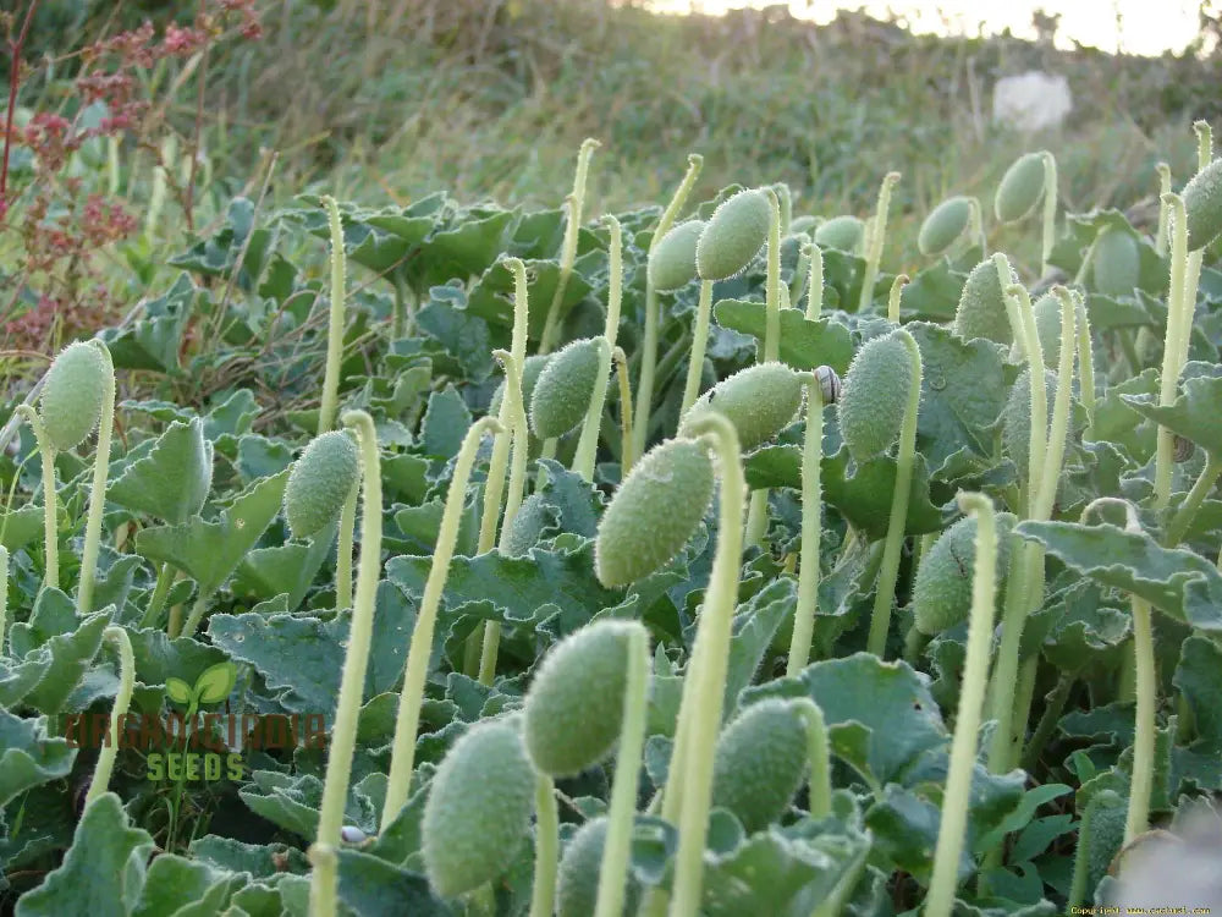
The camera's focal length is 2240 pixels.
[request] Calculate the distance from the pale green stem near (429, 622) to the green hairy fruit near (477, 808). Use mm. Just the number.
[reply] 73
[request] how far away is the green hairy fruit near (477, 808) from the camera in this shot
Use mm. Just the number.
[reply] 531
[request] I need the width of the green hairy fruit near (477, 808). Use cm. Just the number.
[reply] 2.5
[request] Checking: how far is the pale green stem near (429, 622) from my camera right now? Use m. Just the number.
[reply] 0.591
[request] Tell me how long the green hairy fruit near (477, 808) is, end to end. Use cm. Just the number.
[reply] 4.4
